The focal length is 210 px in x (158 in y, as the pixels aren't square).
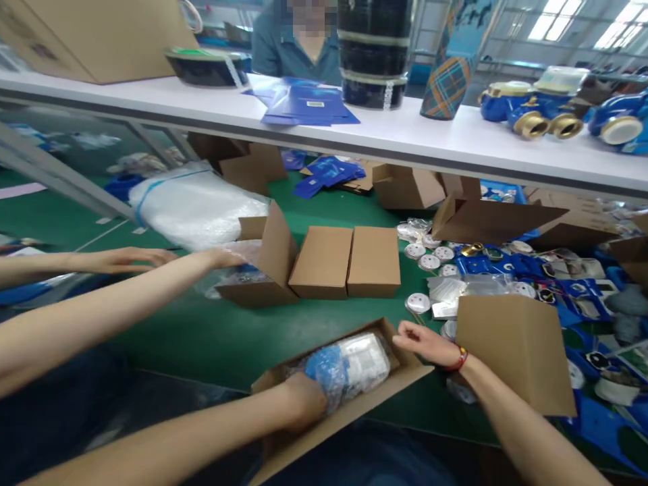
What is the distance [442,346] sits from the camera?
0.955 ft

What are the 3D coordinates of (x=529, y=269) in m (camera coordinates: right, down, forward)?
(0.647, 0.116, 0.531)

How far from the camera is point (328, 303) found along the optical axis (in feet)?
1.913

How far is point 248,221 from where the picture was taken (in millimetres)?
573

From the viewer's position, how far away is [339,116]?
1.054 feet

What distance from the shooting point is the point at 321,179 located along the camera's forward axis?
94.3cm

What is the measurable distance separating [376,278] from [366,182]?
629mm

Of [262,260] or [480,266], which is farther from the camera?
[480,266]

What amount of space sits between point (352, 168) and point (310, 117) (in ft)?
2.060

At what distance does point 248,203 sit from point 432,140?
24.85 inches

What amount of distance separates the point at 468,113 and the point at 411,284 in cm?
57.0

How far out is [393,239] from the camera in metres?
0.544

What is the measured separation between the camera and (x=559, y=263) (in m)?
0.488

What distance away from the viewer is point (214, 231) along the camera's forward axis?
74.5 cm

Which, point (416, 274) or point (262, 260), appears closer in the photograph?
point (262, 260)

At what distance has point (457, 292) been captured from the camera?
477 millimetres

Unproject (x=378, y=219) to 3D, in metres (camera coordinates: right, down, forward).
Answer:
(0.209, -0.119, 0.780)

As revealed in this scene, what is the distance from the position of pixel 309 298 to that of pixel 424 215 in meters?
0.621

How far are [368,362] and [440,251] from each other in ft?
1.541

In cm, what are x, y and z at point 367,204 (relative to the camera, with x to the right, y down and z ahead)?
(18.3, -21.6, 86.6)
